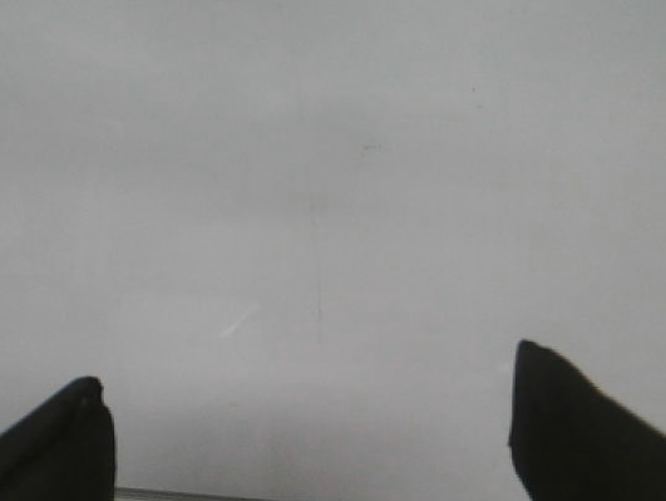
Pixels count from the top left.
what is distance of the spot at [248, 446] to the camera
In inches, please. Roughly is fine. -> 15
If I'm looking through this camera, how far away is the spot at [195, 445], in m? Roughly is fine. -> 0.39
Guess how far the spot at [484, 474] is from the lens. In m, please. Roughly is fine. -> 0.39
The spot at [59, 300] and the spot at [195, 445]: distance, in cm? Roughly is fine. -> 12
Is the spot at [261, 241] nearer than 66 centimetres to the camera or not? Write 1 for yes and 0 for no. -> 1
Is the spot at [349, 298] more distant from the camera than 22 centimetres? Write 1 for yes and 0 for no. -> 1
